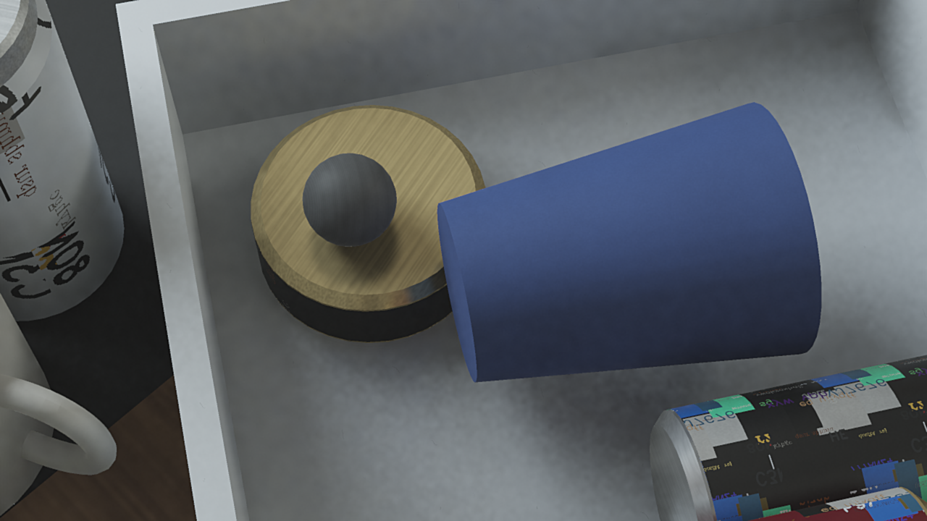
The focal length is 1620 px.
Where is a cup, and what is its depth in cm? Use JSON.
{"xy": [639, 255], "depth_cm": 50.5}
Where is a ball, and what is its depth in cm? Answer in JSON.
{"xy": [349, 200], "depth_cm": 54.2}
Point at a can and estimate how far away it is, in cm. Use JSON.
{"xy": [380, 270], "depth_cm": 56.4}
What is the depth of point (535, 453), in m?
0.570
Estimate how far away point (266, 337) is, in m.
0.590
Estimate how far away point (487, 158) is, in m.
0.626
